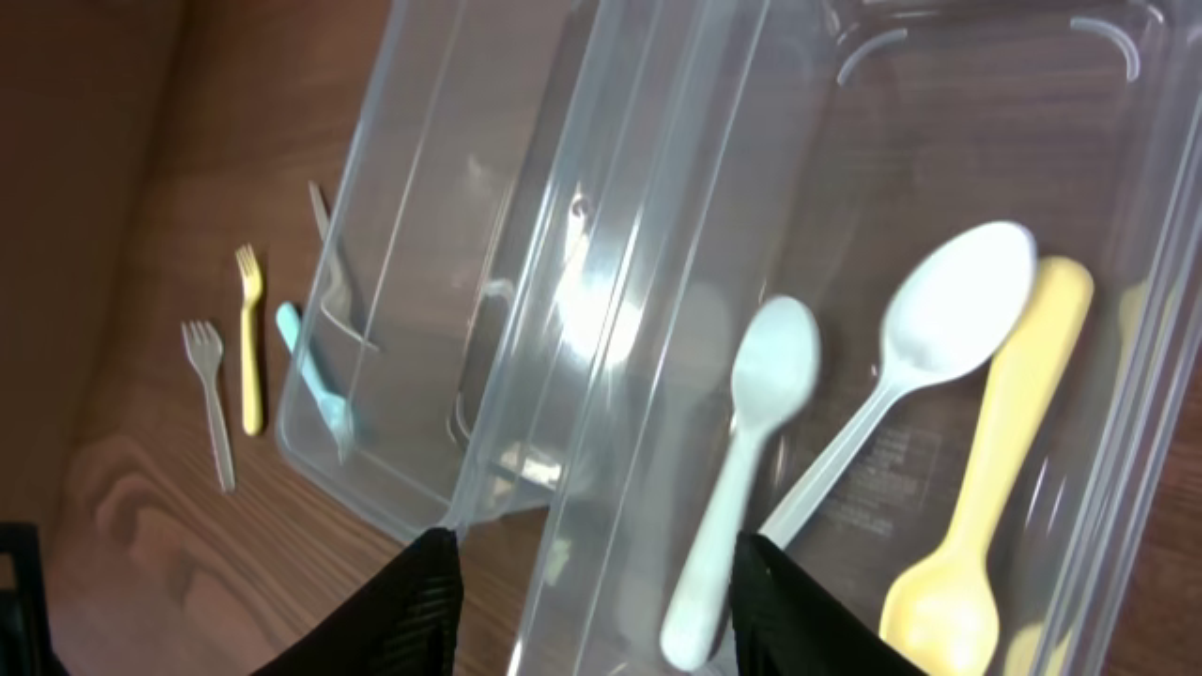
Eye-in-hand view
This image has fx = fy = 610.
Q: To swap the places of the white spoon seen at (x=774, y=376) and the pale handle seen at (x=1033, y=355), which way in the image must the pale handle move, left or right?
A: left
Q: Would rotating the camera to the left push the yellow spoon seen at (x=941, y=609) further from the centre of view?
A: yes
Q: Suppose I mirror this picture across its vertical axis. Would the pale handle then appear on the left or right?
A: left
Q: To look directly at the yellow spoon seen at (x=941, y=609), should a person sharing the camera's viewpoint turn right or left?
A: right
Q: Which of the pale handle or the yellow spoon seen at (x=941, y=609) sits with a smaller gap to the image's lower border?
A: the yellow spoon
